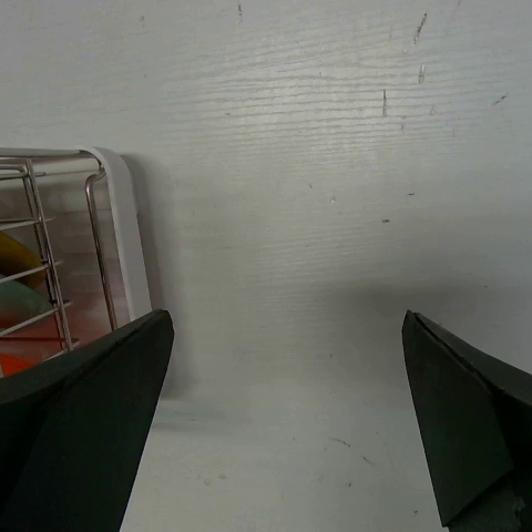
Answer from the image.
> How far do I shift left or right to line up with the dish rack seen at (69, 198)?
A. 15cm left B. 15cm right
A
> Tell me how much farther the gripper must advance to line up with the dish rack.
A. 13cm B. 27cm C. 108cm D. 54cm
A
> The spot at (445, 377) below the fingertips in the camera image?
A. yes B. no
A
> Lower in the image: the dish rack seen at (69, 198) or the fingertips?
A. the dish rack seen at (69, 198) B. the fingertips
B
